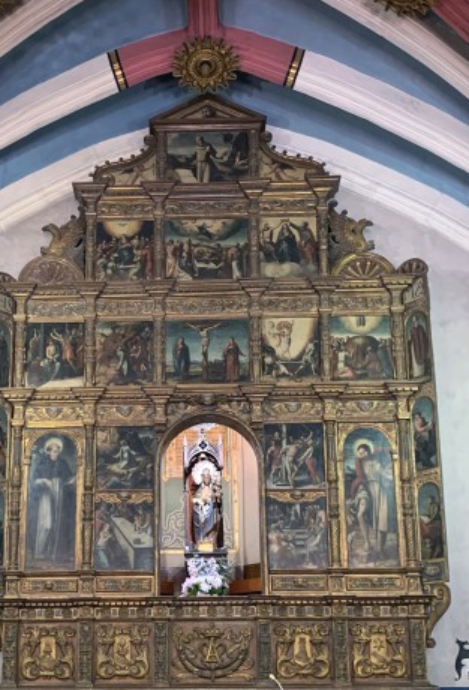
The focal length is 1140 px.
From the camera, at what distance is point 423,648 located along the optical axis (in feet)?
33.4

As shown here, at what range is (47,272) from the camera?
1133 cm

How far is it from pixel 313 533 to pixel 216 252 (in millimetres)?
2912

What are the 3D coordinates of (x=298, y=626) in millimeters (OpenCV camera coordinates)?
(573, 2505, 10252)

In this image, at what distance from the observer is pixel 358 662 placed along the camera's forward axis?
10182 millimetres

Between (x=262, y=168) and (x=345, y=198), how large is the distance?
970 millimetres

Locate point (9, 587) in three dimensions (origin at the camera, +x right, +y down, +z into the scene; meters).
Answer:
(-2.02, 2.17, 10.24)

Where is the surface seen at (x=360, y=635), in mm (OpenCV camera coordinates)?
(1118, 2579, 10243)

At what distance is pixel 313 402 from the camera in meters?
10.8

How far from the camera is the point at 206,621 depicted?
10239 mm

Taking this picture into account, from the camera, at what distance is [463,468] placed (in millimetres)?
10897

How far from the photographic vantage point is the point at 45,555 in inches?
410

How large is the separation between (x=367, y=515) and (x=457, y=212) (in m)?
3.28

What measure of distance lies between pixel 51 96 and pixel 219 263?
2284mm

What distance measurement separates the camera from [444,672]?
10.4 meters

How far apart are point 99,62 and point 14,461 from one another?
12.8 feet

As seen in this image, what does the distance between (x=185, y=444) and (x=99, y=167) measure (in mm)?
2915

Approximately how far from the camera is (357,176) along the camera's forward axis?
1191cm

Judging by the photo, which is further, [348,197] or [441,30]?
[348,197]
